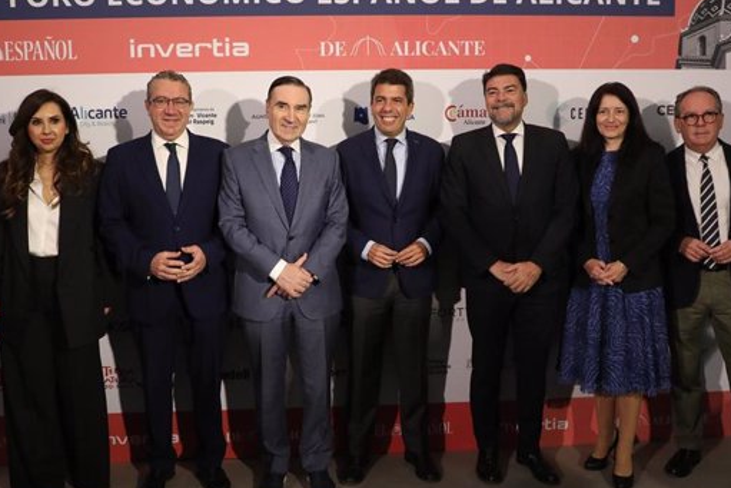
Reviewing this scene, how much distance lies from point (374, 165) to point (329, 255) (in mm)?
475

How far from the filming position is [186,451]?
3617mm

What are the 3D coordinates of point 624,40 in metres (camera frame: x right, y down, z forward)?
(1.35, -1.06, 3.65)

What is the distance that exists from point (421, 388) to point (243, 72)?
71.2 inches

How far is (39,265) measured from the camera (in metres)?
2.94

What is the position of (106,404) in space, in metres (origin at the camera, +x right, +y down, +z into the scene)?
(-1.25, 0.78, 3.30)

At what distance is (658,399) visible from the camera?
3.86 meters

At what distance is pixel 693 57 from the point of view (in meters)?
3.69

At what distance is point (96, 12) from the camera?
339 centimetres

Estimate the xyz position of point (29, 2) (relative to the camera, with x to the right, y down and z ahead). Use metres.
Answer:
(-1.67, -1.20, 3.36)

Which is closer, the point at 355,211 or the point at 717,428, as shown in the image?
the point at 355,211

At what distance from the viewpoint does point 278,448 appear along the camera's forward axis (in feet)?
10.3

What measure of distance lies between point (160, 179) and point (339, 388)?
1.48 m

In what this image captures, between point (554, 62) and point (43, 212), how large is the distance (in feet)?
8.56

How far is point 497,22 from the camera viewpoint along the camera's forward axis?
141 inches

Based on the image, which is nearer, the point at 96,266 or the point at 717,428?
the point at 96,266

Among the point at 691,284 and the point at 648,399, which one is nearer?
the point at 691,284

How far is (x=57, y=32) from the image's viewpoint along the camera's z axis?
3.39 m

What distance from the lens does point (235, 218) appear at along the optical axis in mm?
2950

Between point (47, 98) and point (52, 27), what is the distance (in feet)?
2.24

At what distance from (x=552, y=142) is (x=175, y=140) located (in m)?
1.69
